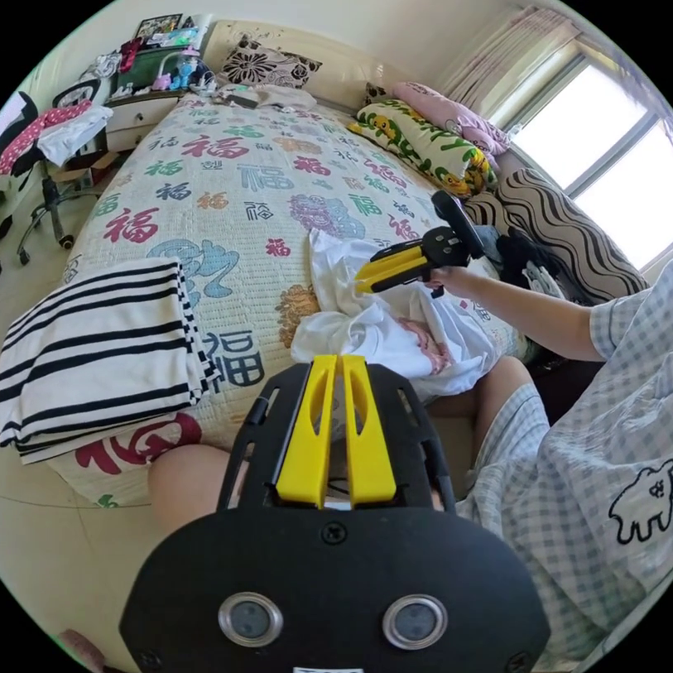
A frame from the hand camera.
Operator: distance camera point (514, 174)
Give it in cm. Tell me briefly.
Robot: 98.9 cm, roughly.
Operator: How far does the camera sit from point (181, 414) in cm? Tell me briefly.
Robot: Around 23.0 cm.
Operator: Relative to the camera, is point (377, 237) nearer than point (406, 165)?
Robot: yes
